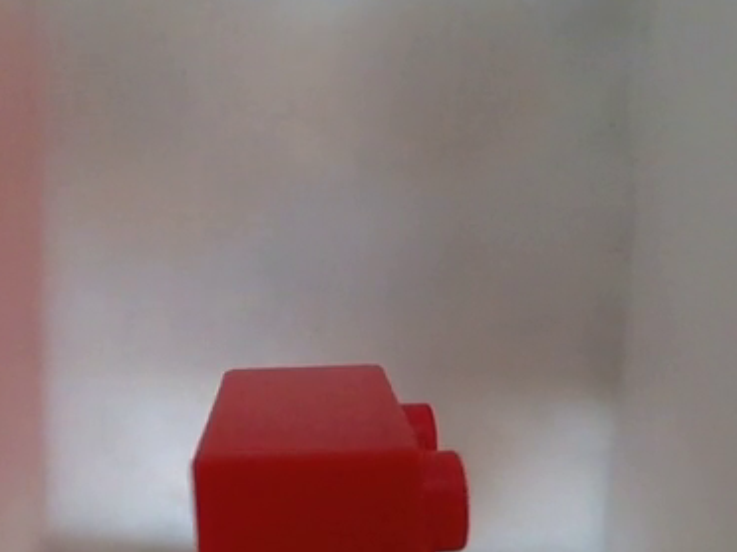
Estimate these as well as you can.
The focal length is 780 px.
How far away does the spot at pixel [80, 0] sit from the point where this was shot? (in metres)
It's roughly 0.131 meters from the lens.
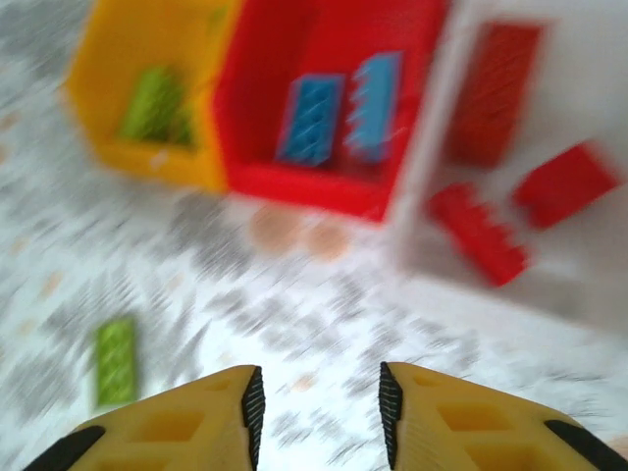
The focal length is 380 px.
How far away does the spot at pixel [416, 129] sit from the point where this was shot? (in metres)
It's roughly 0.198 meters from the lens.
